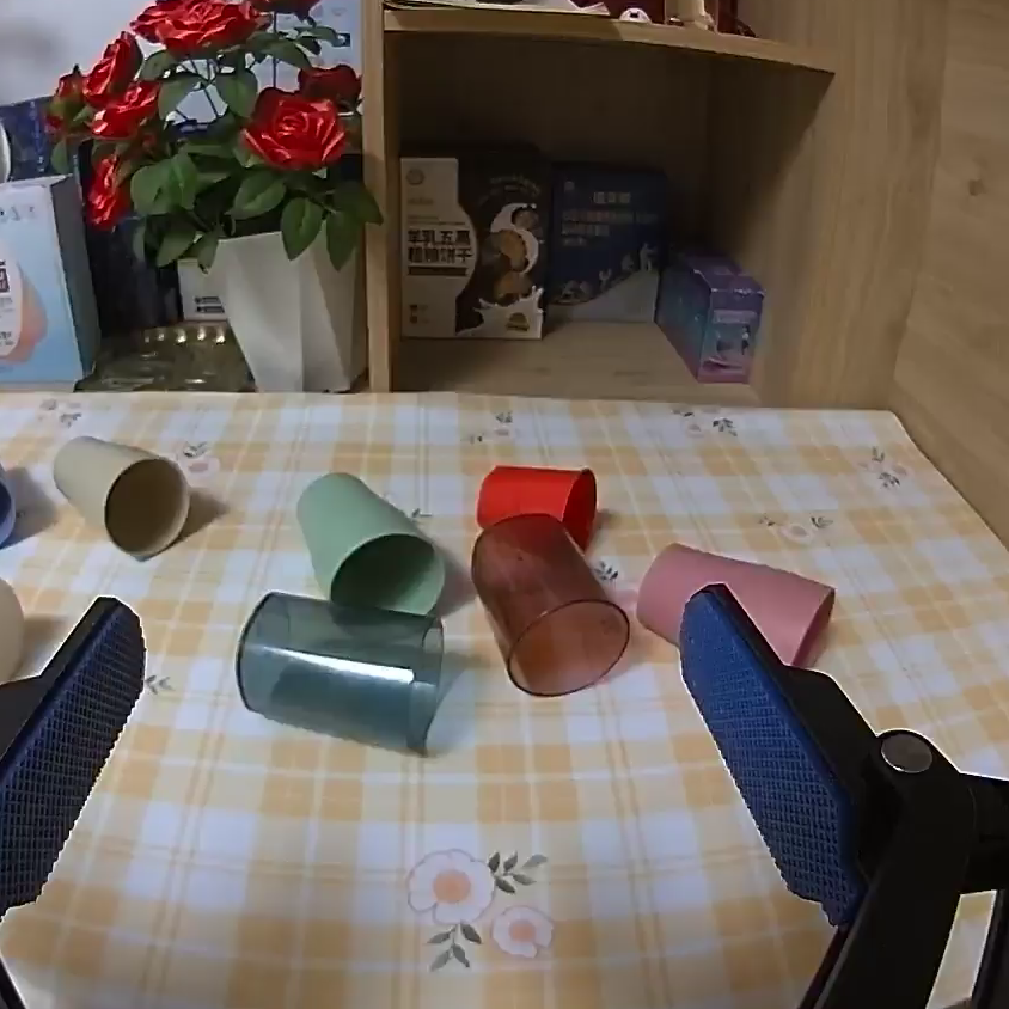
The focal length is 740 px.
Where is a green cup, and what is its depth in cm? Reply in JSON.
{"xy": [360, 523], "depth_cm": 41.3}
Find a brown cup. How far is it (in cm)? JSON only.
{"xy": [560, 630], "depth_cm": 36.7}
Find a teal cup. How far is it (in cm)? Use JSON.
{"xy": [354, 673], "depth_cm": 32.4}
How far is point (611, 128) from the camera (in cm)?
88.7
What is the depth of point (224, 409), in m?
0.684
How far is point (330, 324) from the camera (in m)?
0.692
